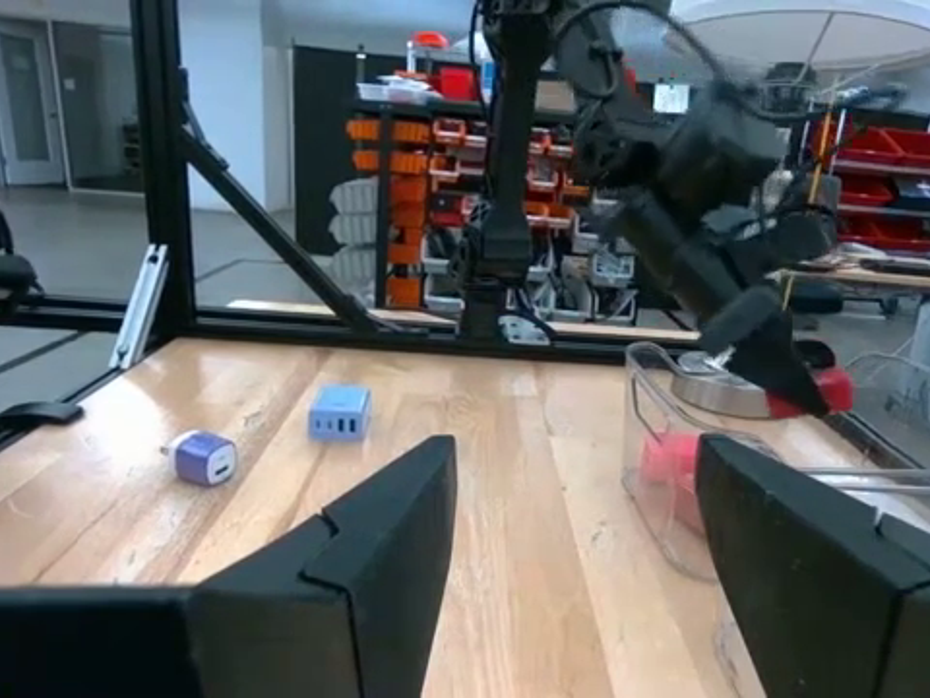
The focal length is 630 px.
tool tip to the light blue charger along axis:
0.369 metres
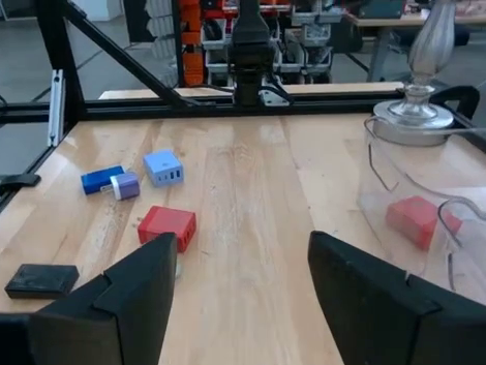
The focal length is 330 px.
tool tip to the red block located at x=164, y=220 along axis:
0.252 metres
